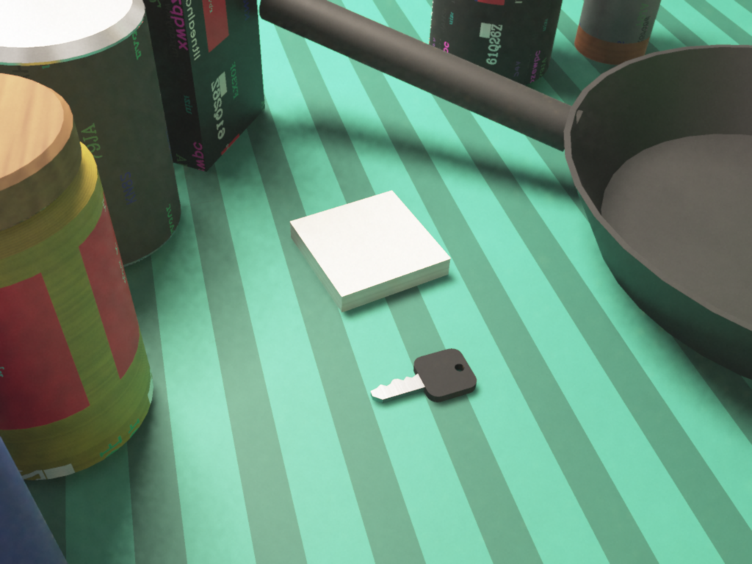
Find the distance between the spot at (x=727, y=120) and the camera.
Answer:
~43.9 centimetres.
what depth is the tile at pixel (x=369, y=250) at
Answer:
~35.2 centimetres.
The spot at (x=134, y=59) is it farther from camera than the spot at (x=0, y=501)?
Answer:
Yes.
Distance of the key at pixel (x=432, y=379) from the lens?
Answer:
~30.8 centimetres.
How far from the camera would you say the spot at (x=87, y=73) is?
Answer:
~28.2 centimetres.
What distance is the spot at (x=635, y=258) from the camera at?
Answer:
~30.2 centimetres.
